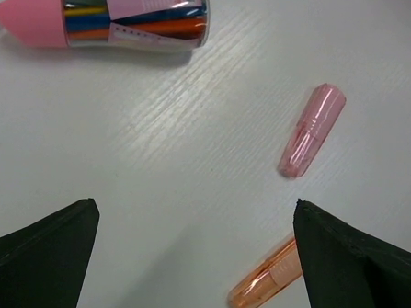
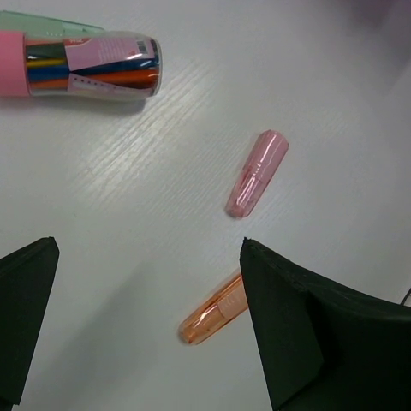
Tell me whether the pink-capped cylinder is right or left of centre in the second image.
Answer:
right
